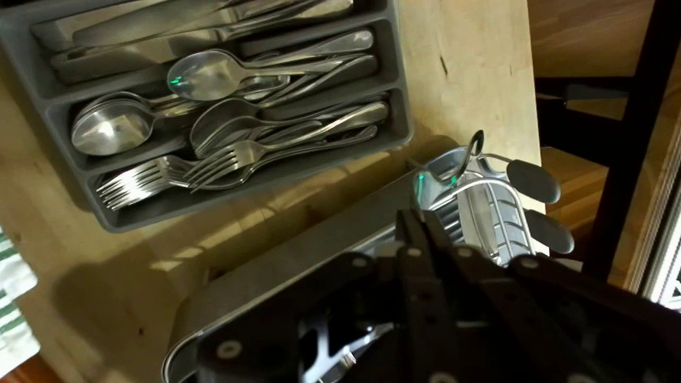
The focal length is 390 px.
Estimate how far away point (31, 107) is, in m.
0.345
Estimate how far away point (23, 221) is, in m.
0.377
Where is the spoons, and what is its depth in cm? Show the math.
Location: (112, 127)
Opposite edges: (125, 99), (140, 144)
Apparent span = √((140 - 125)² + (144 - 99)²) = 47 px
Actual span ≈ 3.9 cm
Depth = focal length · actual span / apparent span = 390 · 3.9 / 47 = 32.4 cm
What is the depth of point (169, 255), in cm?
42.4
